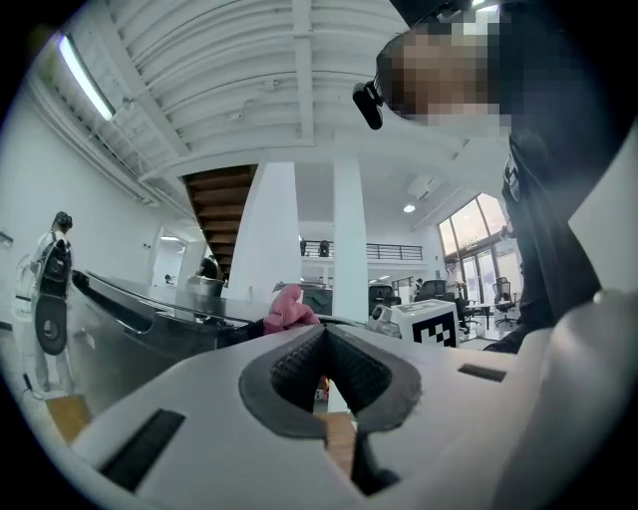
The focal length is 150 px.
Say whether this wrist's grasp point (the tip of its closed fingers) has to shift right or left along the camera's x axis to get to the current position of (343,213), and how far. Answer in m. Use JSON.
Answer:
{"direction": "right", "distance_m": 0.153}

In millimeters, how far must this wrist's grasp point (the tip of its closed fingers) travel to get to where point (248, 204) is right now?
1593

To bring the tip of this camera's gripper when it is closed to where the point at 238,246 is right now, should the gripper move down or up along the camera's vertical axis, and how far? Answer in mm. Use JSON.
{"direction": "up", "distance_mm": 104}

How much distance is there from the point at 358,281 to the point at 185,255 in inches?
173.51

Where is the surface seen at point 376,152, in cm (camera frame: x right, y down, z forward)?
(58.6, -107.1, 140.1)

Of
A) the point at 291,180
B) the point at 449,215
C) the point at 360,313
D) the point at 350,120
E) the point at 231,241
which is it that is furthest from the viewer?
the point at 449,215

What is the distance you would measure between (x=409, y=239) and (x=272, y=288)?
7.270 metres

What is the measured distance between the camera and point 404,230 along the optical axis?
7.160 m

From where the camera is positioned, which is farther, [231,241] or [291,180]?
[291,180]

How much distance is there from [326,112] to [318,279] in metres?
6.296

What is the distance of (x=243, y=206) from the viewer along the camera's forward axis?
2.219 meters

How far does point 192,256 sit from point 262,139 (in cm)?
346.1

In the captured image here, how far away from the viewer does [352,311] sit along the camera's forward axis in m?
0.898

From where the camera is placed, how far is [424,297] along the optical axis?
4.789ft

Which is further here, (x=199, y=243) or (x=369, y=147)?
(x=199, y=243)

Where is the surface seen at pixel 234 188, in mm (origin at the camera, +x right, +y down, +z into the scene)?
(-1305, -953, 1983)

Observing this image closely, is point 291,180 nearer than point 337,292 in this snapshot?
No

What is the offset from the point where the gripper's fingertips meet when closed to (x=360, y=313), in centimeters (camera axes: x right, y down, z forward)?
(23.5, 33.3, 78.5)

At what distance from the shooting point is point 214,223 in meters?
2.369

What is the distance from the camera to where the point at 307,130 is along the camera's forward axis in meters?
1.266

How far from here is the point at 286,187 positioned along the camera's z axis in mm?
2642

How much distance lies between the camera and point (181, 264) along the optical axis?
3.096 metres

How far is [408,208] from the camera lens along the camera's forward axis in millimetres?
5859

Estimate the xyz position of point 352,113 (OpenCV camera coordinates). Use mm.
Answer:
(313, -1431, 1204)

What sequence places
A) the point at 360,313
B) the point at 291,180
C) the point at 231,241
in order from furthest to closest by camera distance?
1. the point at 291,180
2. the point at 231,241
3. the point at 360,313

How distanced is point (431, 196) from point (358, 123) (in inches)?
215.25

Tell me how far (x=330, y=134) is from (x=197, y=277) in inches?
107.53
